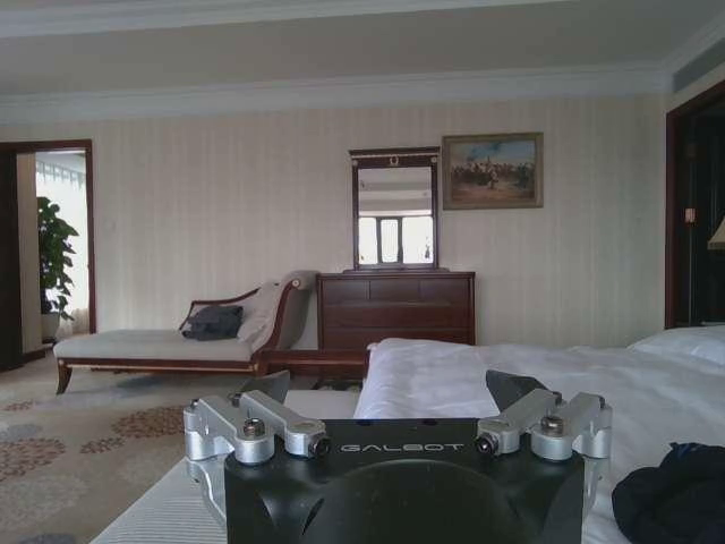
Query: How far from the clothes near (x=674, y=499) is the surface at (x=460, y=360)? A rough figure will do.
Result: approximately 0.9 m
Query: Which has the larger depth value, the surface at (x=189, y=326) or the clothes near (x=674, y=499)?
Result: the surface at (x=189, y=326)
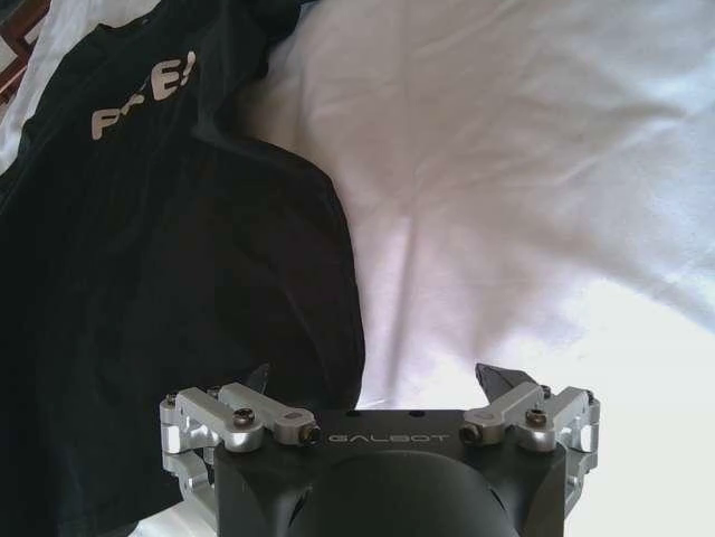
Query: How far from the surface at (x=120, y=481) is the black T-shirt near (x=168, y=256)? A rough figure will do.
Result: approximately 0.2 m
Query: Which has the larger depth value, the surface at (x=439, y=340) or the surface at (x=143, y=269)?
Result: the surface at (x=143, y=269)
